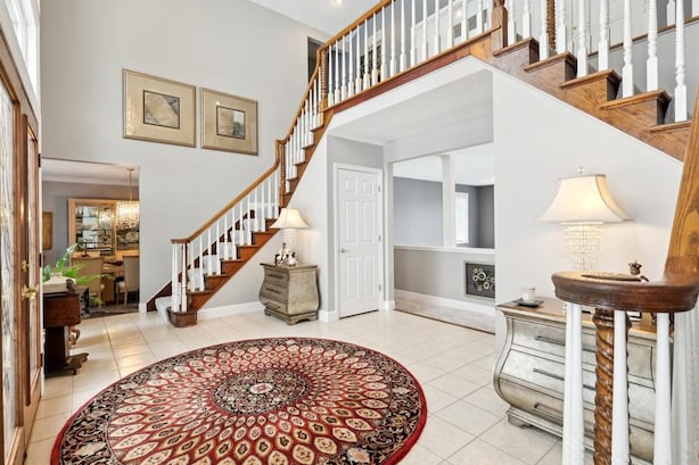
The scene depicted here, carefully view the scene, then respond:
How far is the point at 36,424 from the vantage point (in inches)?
85.7

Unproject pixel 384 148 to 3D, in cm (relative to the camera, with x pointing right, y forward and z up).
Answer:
(52, 526, 126)

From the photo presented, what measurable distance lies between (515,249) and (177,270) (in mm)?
3963

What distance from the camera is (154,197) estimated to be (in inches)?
211

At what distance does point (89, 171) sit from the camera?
246 inches

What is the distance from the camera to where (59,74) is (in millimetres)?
4648

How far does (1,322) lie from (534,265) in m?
3.00

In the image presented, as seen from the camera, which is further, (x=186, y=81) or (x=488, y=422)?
(x=186, y=81)

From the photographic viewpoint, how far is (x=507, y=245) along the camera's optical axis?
2679 millimetres

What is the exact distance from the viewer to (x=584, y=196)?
202 centimetres

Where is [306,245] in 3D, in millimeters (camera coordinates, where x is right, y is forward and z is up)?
(-604, 4942, -177)

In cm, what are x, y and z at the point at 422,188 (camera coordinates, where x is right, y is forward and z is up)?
(202, 973, 123)

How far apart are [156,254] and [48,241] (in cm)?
358

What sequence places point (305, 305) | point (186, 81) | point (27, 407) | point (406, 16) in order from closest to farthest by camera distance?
point (27, 407)
point (305, 305)
point (186, 81)
point (406, 16)

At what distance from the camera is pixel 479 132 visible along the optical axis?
4148mm

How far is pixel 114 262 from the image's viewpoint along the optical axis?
7.05 m

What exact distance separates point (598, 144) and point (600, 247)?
0.65m

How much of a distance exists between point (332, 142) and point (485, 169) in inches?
198

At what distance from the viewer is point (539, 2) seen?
3.91 m

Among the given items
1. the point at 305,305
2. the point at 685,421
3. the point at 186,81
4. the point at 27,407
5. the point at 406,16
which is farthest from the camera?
the point at 406,16

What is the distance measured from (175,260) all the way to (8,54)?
322 cm

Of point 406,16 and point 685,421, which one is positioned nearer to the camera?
point 685,421

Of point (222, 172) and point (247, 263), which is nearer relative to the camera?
point (247, 263)
